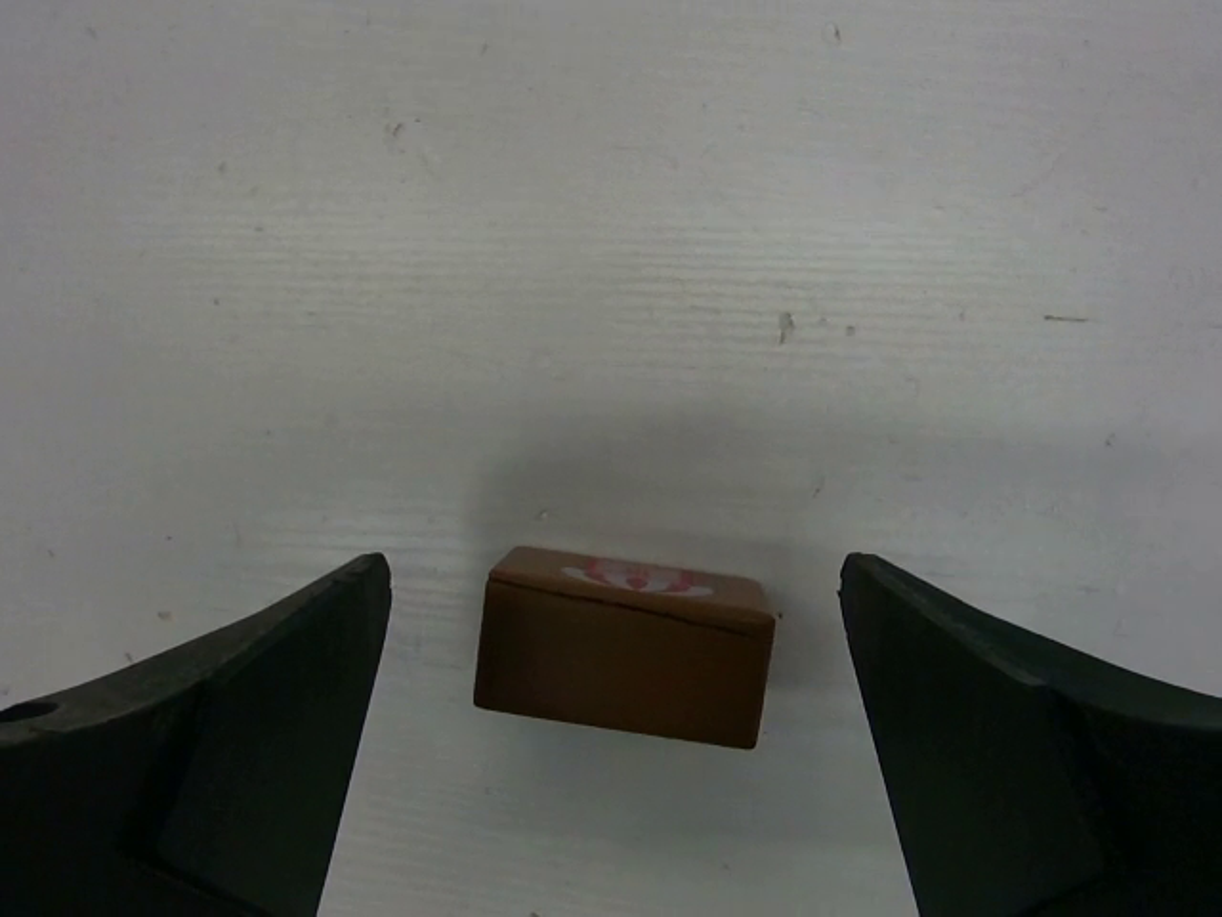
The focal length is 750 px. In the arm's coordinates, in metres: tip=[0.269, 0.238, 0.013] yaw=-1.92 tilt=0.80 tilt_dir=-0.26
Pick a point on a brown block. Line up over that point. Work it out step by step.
Brown block: pixel (627, 646)
Going straight down, the gripper lands at: (631, 535)
Gap right in the picture ≈ 0.001 m
Gap up in the picture ≈ -0.018 m
Picture right, in the arm's axes = (cos(yaw), sin(yaw)) = (cos(-1.92), sin(-1.92)) = (-0.342, -0.940)
Picture up, in the arm's axes = (-sin(yaw), cos(yaw)) = (0.940, -0.342)
Move = gap right * picture right + gap up * picture up = 0.001 * (-0.342, -0.940) + (-0.018) * (0.940, -0.342) = (-0.017, 0.005) m
New position = tip + move = (0.269, 0.238) + (-0.017, 0.005) = (0.252, 0.243) m
Distance to move = sqrt((-0.017)^2 + 0.005^2) = 0.018 m
Lined up before the move (within 0.02 m)? 0.018 < 0.02, so yes
